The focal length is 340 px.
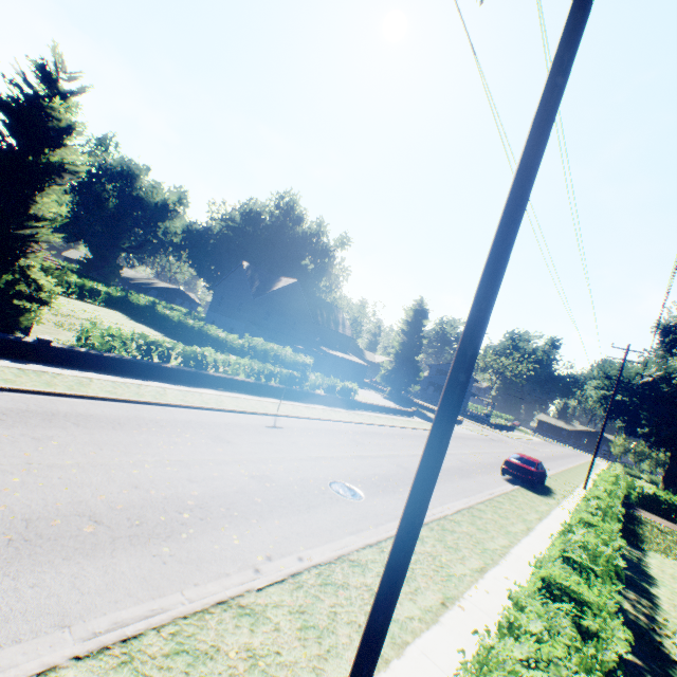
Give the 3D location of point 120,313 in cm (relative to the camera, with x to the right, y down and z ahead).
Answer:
(-2495, -284, 3866)

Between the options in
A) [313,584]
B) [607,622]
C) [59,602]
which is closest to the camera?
[59,602]

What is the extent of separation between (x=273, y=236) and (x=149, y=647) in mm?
59512

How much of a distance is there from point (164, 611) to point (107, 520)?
213 centimetres

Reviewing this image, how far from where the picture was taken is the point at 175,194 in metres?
67.0

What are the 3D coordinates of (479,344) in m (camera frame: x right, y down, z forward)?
(1.38, 0.06, 3.32)

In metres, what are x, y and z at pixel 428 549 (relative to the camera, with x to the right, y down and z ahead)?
(2.25, 5.25, 8.41)

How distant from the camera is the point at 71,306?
3092 cm

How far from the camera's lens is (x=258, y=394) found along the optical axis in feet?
65.8

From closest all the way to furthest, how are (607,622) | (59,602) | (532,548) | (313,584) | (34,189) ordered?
(59,602), (607,622), (313,584), (532,548), (34,189)

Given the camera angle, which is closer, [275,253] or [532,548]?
[532,548]

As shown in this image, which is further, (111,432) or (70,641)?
(111,432)

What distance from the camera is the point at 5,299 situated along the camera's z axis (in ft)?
39.3

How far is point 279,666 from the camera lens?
418 centimetres

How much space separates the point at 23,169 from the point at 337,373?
39.9 metres

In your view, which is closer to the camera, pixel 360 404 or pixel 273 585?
pixel 273 585

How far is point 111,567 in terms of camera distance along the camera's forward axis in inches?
193

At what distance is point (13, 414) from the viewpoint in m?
8.27

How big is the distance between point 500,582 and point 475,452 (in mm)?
20361

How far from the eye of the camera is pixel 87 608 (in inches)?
166

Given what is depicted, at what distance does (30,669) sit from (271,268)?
196 ft

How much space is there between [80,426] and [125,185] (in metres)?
73.7

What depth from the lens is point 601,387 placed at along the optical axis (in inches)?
1815
